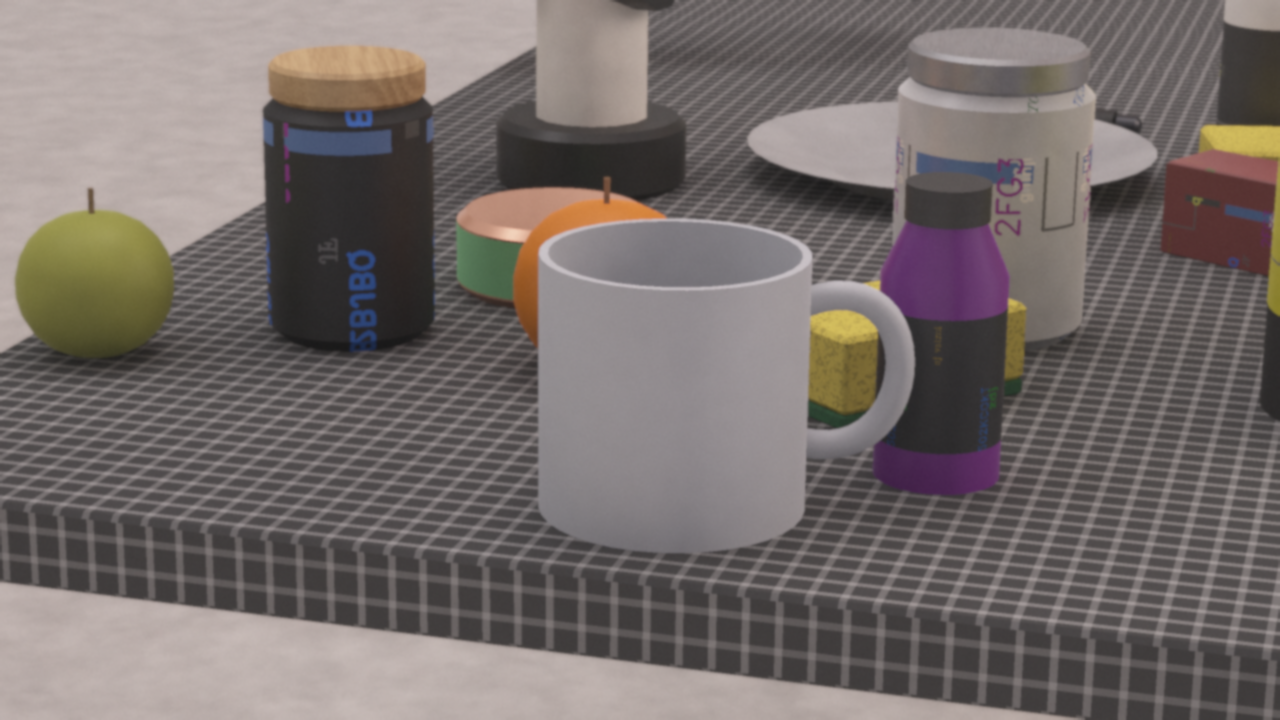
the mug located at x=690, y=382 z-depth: 89.2 centimetres.
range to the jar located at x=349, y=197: 109.3 centimetres.
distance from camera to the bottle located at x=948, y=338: 94.8 centimetres.
